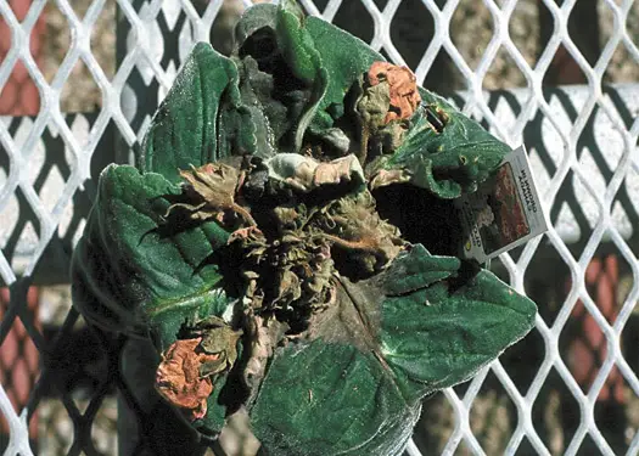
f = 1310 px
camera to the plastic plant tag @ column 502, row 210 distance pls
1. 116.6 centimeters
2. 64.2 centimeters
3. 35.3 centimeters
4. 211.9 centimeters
2
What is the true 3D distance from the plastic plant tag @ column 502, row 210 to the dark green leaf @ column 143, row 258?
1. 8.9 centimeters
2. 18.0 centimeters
2
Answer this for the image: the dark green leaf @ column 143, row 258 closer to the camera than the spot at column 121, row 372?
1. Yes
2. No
1
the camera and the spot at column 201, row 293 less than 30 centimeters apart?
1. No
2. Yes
1
